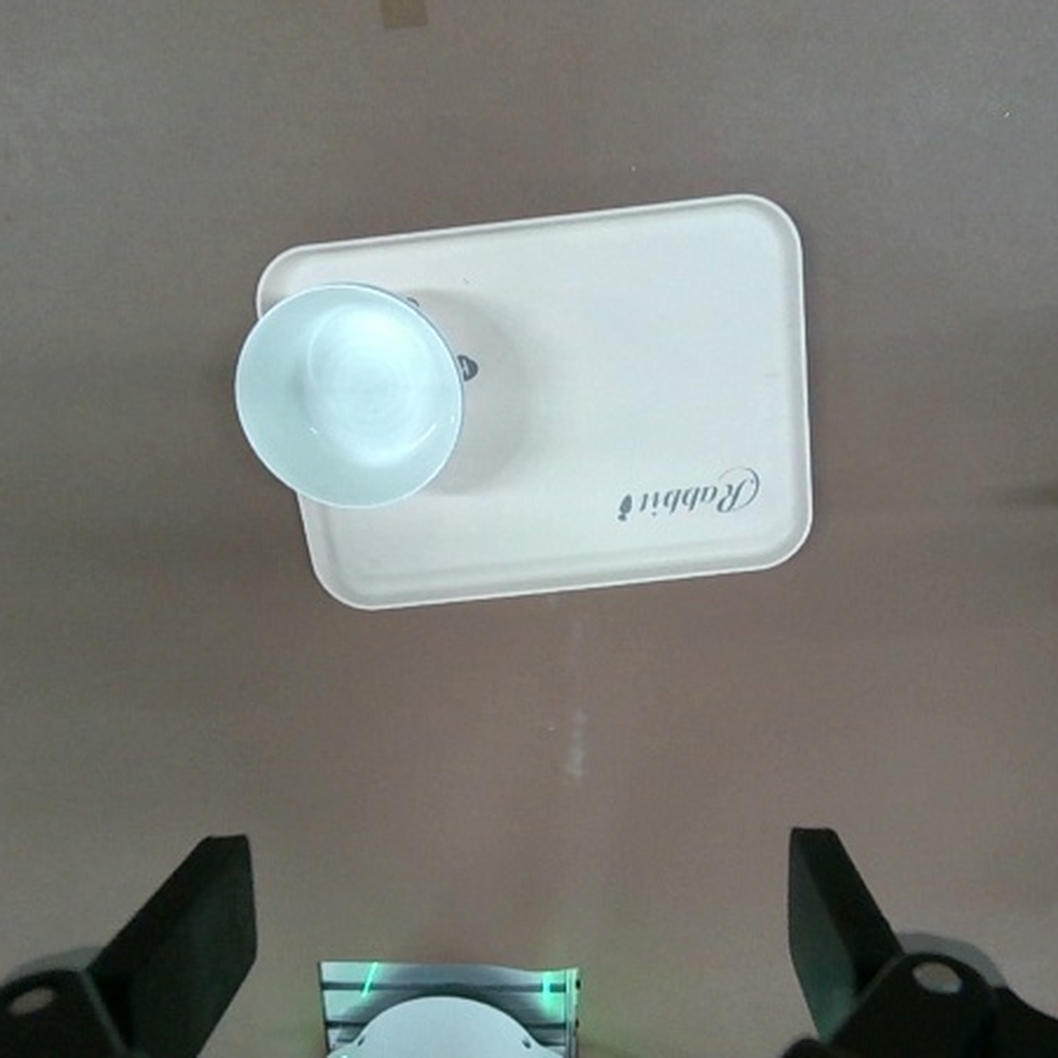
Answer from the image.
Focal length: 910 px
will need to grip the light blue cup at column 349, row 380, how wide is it 11.8 centimeters.
